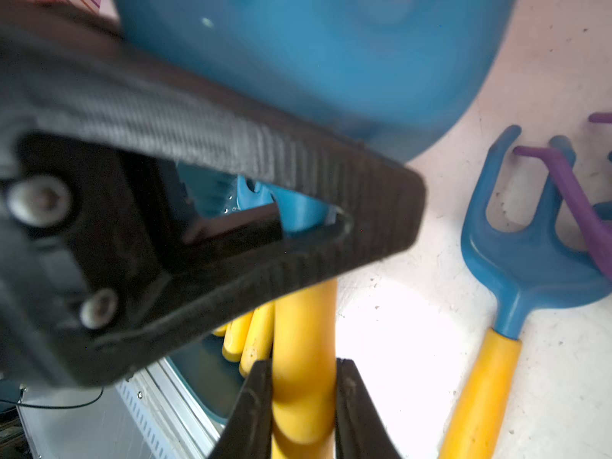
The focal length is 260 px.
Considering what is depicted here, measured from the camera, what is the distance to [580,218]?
0.413 ft

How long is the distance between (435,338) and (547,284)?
7.4 cm

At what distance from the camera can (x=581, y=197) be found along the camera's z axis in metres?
0.125

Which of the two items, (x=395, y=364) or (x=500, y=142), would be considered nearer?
(x=500, y=142)

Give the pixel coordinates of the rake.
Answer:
(303, 318)

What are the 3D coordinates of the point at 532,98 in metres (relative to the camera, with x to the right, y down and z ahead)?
(0.137, -0.074, 0.152)

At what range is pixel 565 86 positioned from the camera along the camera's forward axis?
145 millimetres

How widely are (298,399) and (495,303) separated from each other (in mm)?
152

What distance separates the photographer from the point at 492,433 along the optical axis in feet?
0.506

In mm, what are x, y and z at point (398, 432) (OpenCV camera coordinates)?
(71, 145, 195)

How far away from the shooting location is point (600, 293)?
0.129m

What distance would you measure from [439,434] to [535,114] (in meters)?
0.208

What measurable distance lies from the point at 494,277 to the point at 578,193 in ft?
0.183

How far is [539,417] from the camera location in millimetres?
155

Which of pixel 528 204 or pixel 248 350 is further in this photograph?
pixel 248 350

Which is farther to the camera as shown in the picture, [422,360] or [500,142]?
[422,360]

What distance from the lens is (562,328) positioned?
0.490 feet

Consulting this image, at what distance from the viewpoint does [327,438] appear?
0.082m
